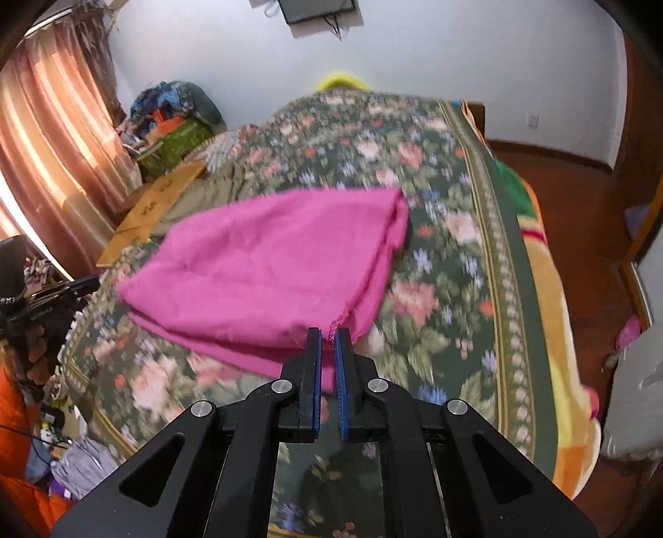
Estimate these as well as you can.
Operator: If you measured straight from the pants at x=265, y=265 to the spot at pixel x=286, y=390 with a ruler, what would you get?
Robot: roughly 18.0 cm
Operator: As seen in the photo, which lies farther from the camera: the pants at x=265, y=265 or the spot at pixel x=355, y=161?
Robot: the spot at pixel x=355, y=161
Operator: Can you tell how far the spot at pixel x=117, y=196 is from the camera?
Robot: roughly 129.6 cm
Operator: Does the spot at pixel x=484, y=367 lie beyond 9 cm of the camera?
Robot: yes
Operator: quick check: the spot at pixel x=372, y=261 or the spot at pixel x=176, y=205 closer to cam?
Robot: the spot at pixel x=372, y=261
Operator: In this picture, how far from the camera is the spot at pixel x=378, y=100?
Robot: roughly 57.3 cm
